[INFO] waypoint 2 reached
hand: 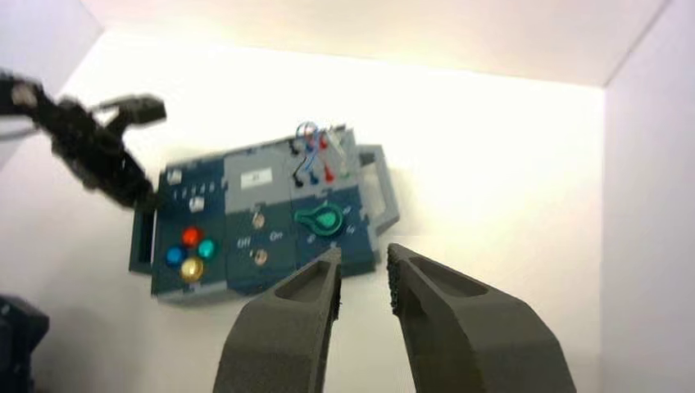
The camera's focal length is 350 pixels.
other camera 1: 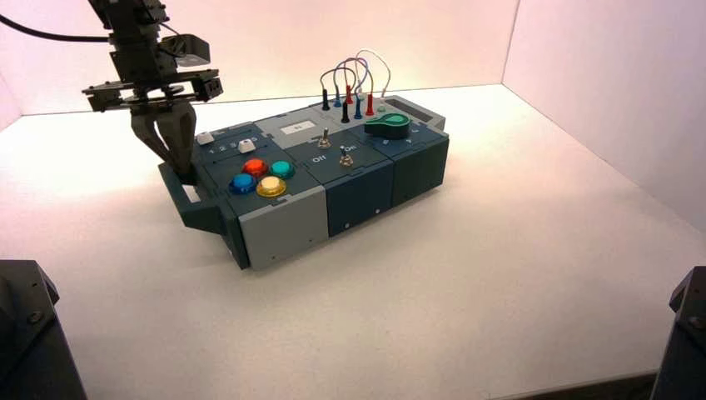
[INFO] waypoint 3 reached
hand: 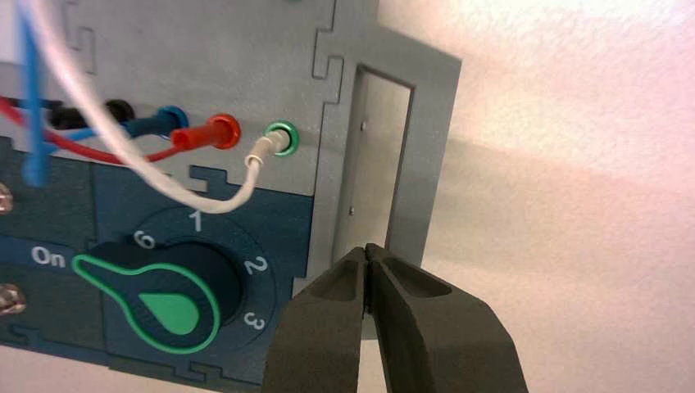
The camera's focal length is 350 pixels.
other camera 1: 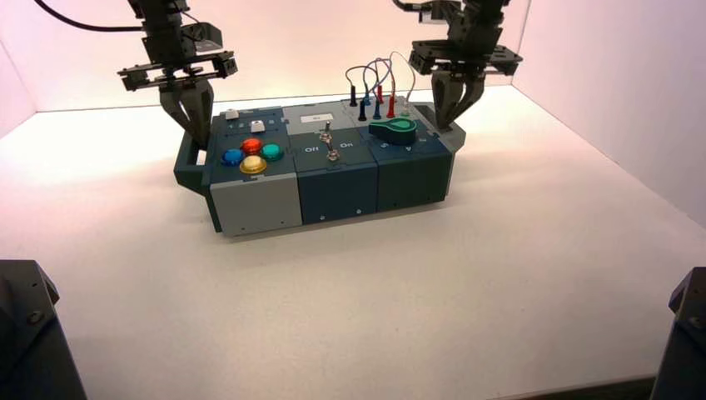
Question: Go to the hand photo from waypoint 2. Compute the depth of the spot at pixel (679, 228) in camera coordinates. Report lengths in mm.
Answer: around 370 millimetres

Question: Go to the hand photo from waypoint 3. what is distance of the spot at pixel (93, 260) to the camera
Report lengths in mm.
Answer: around 138 millimetres

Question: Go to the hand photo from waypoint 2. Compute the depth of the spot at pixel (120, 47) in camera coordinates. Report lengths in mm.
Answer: around 878 millimetres

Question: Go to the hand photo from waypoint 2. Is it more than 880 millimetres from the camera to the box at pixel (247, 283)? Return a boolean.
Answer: false

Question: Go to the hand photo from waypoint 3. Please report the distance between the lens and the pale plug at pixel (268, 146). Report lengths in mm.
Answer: around 124 millimetres

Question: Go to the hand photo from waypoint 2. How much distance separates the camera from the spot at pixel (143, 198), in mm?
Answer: around 485 millimetres

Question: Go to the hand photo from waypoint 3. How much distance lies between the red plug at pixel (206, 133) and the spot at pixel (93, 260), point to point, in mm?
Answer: around 74 millimetres

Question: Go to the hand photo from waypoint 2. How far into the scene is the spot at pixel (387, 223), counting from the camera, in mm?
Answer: around 508 millimetres

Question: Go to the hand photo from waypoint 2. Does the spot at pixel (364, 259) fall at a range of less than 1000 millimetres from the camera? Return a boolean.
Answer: true

